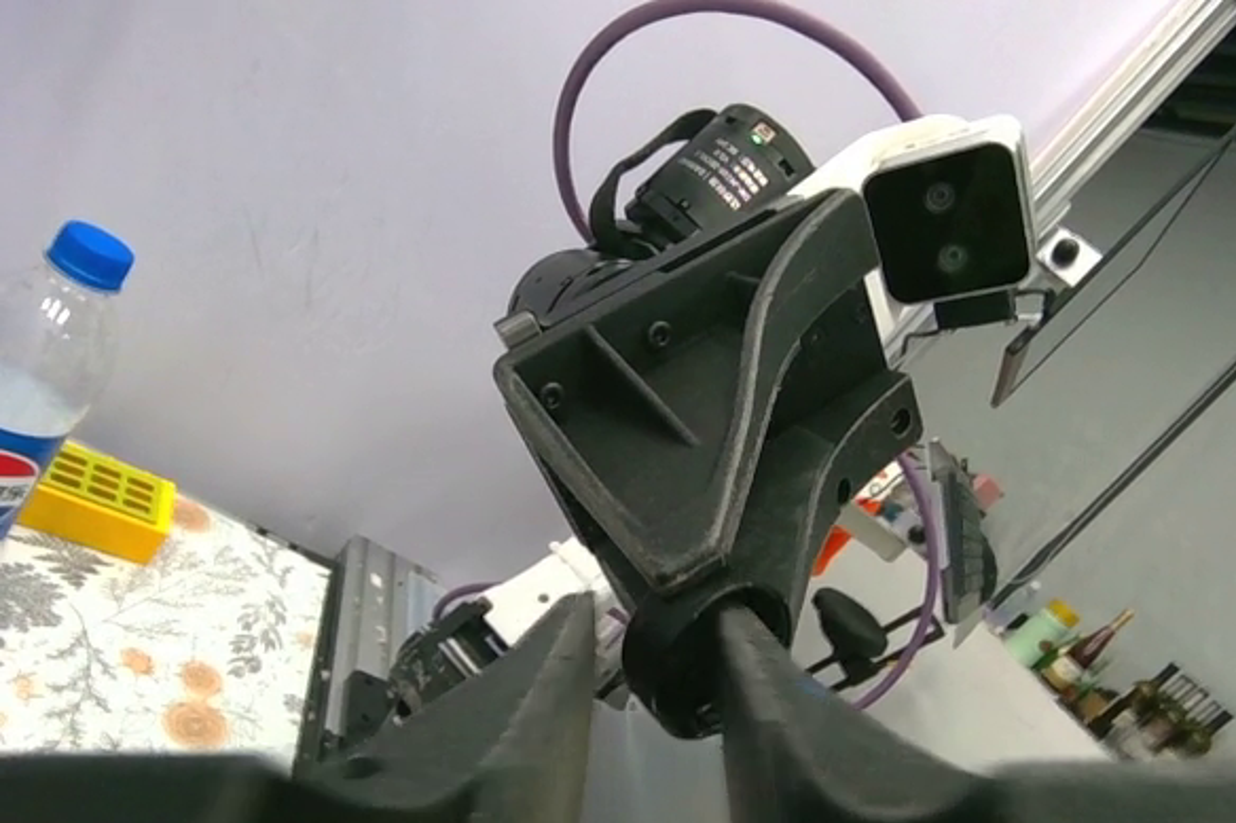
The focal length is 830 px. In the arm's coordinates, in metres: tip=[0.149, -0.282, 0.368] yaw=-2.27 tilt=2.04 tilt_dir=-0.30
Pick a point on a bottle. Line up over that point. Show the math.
Bottle: at (58, 339)
Where the gripper would land: (653, 615)
Error right in the picture ≈ -0.243 m
Error up in the picture ≈ 0.245 m
Picture right, in the arm's axes = (cos(yaw), sin(yaw)) = (cos(-2.27), sin(-2.27)) = (-0.644, -0.765)
Picture up, in the arm's axes = (-sin(yaw), cos(yaw)) = (0.765, -0.644)
Move = error right × picture right + error up × picture up = -0.243 × (-0.644, -0.765) + 0.245 × (0.765, -0.644) = (0.344, 0.028) m
Goal = tip + move = (0.149, -0.282) + (0.344, 0.028) = (0.493, -0.254) m
Distance to move = √(0.344² + 0.028²) = 0.345 m
Lined up to begin with (within 0.02 m)? 0.345 ≥ 0.02, so no
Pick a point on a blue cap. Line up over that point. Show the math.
Blue cap: at (92, 254)
Where the gripper would land: (653, 615)
Error right in the picture ≈ -0.247 m
Error up in the picture ≈ 0.246 m
Picture right, in the arm's axes = (cos(yaw), sin(yaw)) = (cos(-2.27), sin(-2.27)) = (-0.644, -0.765)
Picture up, in the arm's axes = (-sin(yaw), cos(yaw)) = (0.765, -0.644)
Move = error right × picture right + error up × picture up = -0.247 × (-0.644, -0.765) + 0.246 × (0.765, -0.644) = (0.347, 0.031) m
Goal = tip + move = (0.149, -0.282) + (0.347, 0.031) = (0.496, -0.251) m
Distance to move = √(0.347² + 0.031²) = 0.348 m
Lined up to begin with (within 0.02 m)? 0.348 ≥ 0.02, so no
